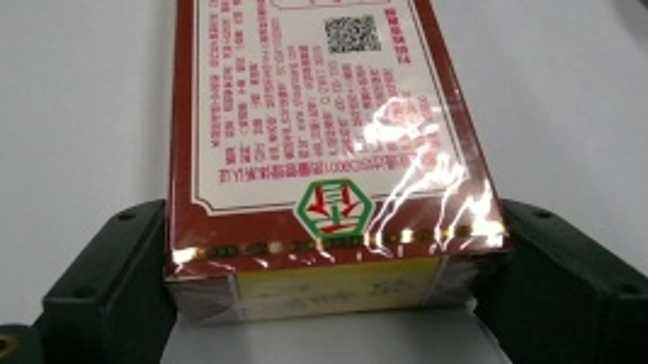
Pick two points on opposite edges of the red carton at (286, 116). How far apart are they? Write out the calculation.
True span ≈ 5.0 cm
Edge pixels: (173, 116), (469, 116)
Apparent span = 469 - 173 = 296 px
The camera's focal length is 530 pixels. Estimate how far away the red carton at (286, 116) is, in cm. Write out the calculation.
Distance from the camera = focal length * true span / apparent span = 530 * 5.0 / 296 = 9.0 cm
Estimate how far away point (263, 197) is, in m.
0.082
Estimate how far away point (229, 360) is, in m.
0.107
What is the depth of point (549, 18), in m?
0.154
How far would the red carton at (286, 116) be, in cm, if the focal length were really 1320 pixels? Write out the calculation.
Distance from the camera = focal length * true span / apparent span = 1320 * 5.0 / 296 = 22.3 cm
